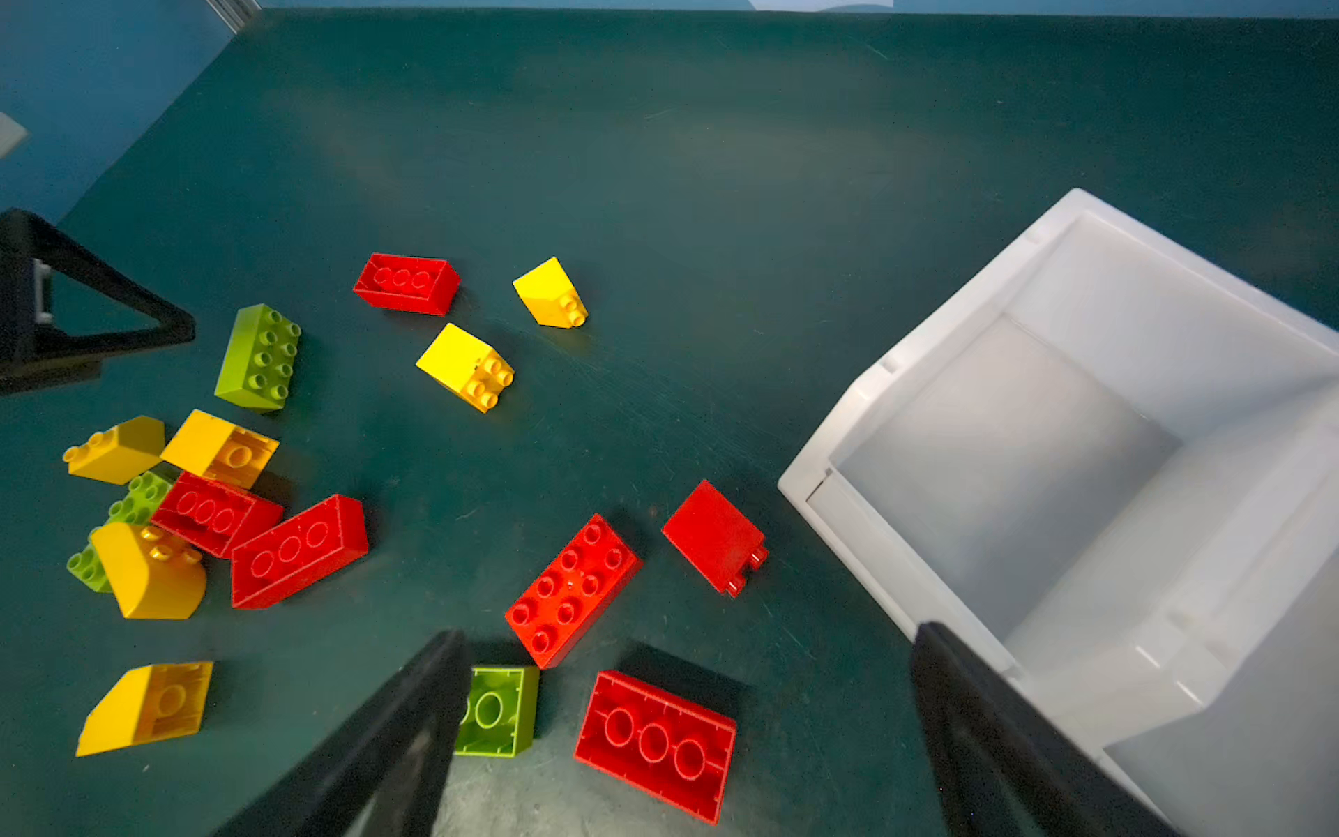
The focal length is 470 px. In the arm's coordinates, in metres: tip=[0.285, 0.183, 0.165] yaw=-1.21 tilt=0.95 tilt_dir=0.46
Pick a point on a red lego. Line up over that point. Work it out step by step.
Red lego: at (597, 565)
Where the gripper would land: (713, 648)
Gap right in the image ≈ -0.055 m
Gap up in the image ≈ 0.035 m
Image right, in the arm's axes = (cos(yaw), sin(yaw)) = (cos(-1.21), sin(-1.21)) = (0.353, -0.936)
Image up, in the arm's axes = (-sin(yaw), cos(yaw)) = (0.936, 0.353)
Move = gap right × image right + gap up × image up = -0.055 × (0.353, -0.936) + 0.035 × (0.936, 0.353) = (0.013, 0.064) m
New position = tip + move = (0.285, 0.183) + (0.013, 0.064) = (0.298, 0.247) m
Length of the move = √(0.013² + 0.064²) = 0.065 m
Already lined up (within 0.02 m)? 0.065 ≥ 0.02, so no
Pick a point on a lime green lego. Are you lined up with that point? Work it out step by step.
Lime green lego: at (132, 510)
Where the gripper would land: (713, 648)
Gap right in the image ≈ -0.360 m
Gap up in the image ≈ 0.075 m
Image right, in the arm's axes = (cos(yaw), sin(yaw)) = (cos(-1.21), sin(-1.21)) = (0.353, -0.936)
Image up, in the arm's axes = (-sin(yaw), cos(yaw)) = (0.936, 0.353)
Move = gap right × image right + gap up × image up = -0.360 × (0.353, -0.936) + 0.075 × (0.936, 0.353) = (-0.057, 0.363) m
New position = tip + move = (0.285, 0.183) + (-0.057, 0.363) = (0.228, 0.546) m
Length of the move = √((-0.057)² + 0.363²) = 0.367 m
Lined up (within 0.02 m)? 0.367 ≥ 0.02, so no
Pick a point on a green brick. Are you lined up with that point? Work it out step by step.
Green brick: at (262, 344)
Where the gripper would land: (713, 648)
Gap right in the image ≈ -0.298 m
Gap up in the image ≈ 0.176 m
Image right, in the arm's axes = (cos(yaw), sin(yaw)) = (cos(-1.21), sin(-1.21)) = (0.353, -0.936)
Image up, in the arm's axes = (-sin(yaw), cos(yaw)) = (0.936, 0.353)
Move = gap right × image right + gap up × image up = -0.298 × (0.353, -0.936) + 0.176 × (0.936, 0.353) = (0.060, 0.341) m
New position = tip + move = (0.285, 0.183) + (0.060, 0.341) = (0.345, 0.524) m
Length of the move = √(0.060² + 0.341²) = 0.346 m
Lined up (within 0.02 m)? 0.346 ≥ 0.02, so no
